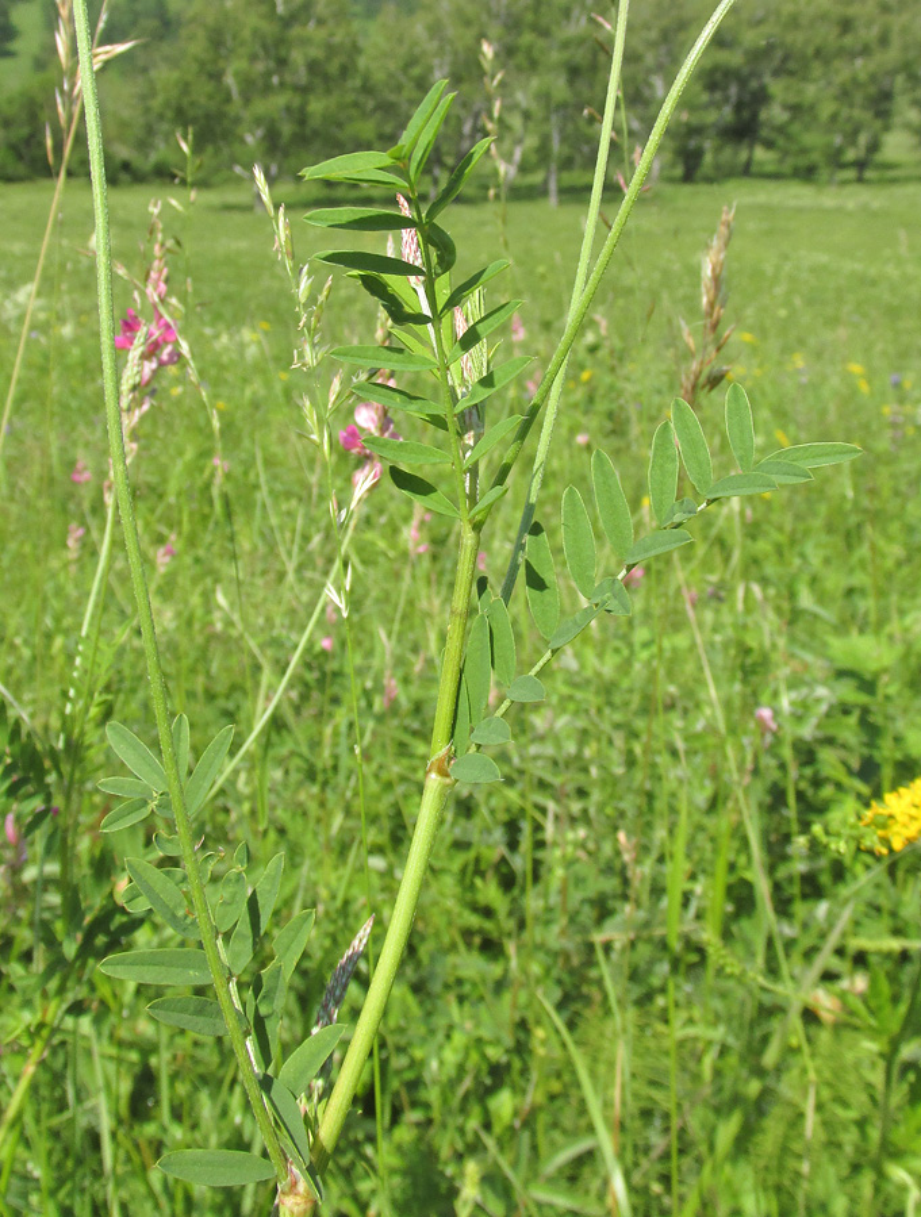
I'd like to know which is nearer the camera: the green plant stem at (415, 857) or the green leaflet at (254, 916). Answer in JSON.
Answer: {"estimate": "green plant stem"}
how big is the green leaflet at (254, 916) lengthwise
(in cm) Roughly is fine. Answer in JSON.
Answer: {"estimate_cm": 3}
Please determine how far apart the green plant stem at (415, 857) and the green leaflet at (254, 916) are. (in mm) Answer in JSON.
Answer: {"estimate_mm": 58}
